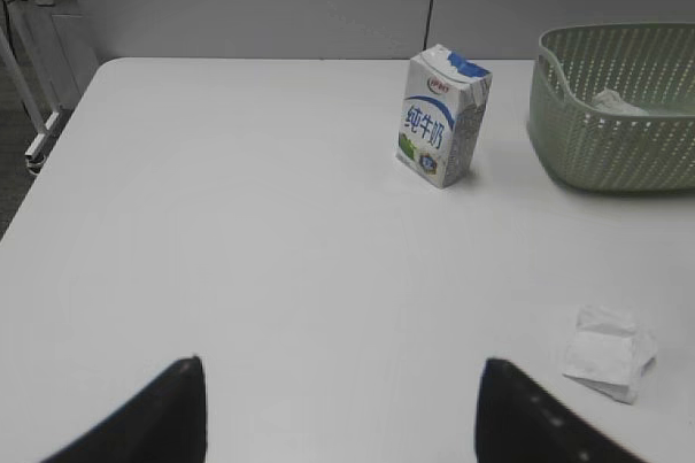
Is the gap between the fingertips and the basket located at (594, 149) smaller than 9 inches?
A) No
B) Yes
A
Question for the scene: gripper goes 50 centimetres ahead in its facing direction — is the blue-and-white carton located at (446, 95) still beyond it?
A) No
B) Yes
A
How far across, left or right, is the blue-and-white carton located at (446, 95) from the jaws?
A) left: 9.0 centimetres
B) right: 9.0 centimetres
B
